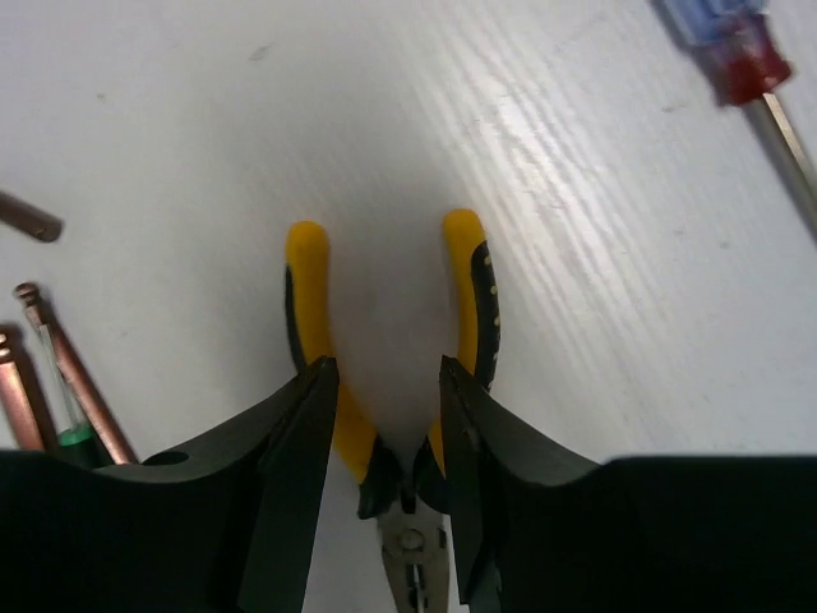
the red-marked screwdriver at pixel (728,28) left/right of gripper: right
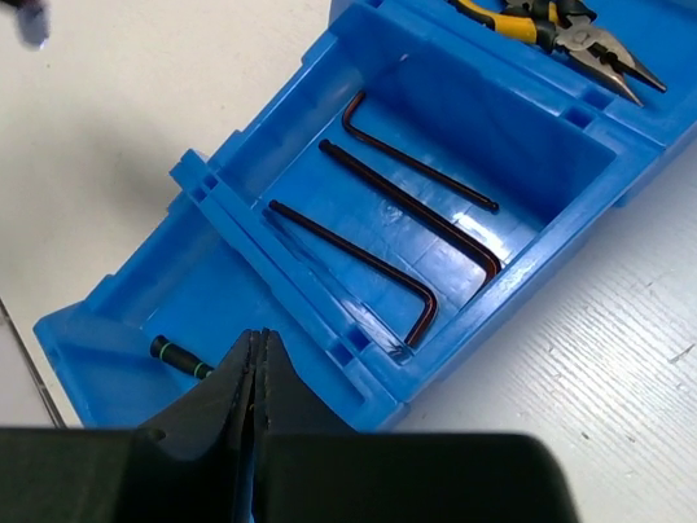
the brown hex key at pixel (402,278) left/right of gripper: right
